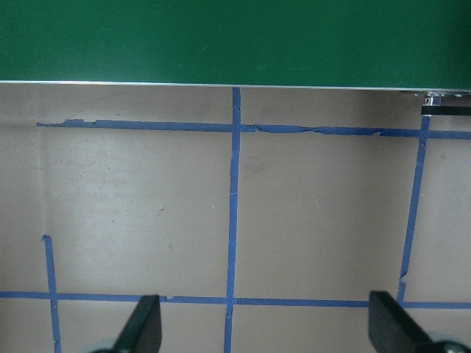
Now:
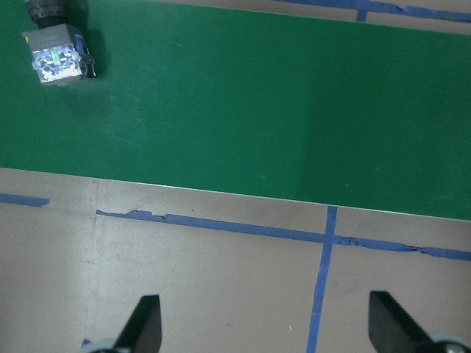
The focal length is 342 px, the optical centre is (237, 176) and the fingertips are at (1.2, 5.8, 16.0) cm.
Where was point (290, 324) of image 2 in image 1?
[213, 204]
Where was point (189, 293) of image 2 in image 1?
[125, 186]
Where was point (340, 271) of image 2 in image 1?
[249, 154]
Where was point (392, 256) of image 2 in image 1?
[291, 137]
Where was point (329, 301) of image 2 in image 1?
[243, 181]
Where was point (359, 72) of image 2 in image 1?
out of view
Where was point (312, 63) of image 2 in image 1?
out of view
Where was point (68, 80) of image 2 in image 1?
out of view
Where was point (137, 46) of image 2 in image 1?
out of view
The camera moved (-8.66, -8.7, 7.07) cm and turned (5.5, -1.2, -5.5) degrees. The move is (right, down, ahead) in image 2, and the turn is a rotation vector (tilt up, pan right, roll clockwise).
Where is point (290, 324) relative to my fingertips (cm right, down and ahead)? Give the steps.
Match in image 1: (213, 204)
Lens distortion: small
With the camera's turn undone = (213, 204) rotated by (-5.5, 1.2, 5.5) degrees = (216, 235)
Parallax in y = 235 - 324 = -89 px
Pixels from centre = 235 - 176 = 59 px
Depth = (focal length × move down - pixels from centre × move ahead) / parallax = (342 × (-8.7) - 59 × 7.07) / (-89) = (-2975.4 - 417.13) / (-89) = -3392.53 / (-89) = 38.1 cm
Right of the camera = (x - centre x) × depth / focal length = (290 - 237) × 38.1 / 342 = 5.9 cm
Down from the camera = (y - centre y) × depth / focal length = (324 - 176) × 38.1 / 342 = 16.5 cm
Offset = (right, down, depth) - fingertips = (5.9, 16.5, 38.1) - (1.2, 5.8, 16.0) = (4.7, 10.7, 22.1) cm
Would closing now pinch that exact spot? no
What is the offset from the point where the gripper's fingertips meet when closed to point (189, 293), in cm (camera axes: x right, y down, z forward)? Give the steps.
Match in image 1: (125, 186)
Lens distortion: small
With the camera's turn undone = (125, 186) rotated by (-5.5, 1.2, 5.5) degrees = (130, 208)
Parallax in y = 208 - 293 = -85 px
Pixels from centre = 208 - 176 = 32 px
Depth = (focal length × move down - pixels from centre × move ahead) / parallax = (342 × (-8.7) - 32 × 7.07) / (-85) = (-2975.4 - 226.24) / (-85) = -3201.64 / (-85) = 37.7 cm
Right of the camera = (x - centre x) × depth / focal length = (189 - 237) × 37.7 / 342 = -5.3 cm
Down from the camera = (y - centre y) × depth / focal length = (293 - 176) × 37.7 / 342 = 12.9 cm
Offset = (right, down, depth) - fingertips = (-5.3, 12.9, 37.7) - (1.2, 5.8, 16.0) = (-6.5, 7.1, 21.7) cm
Would closing now pinch that exact spot? no
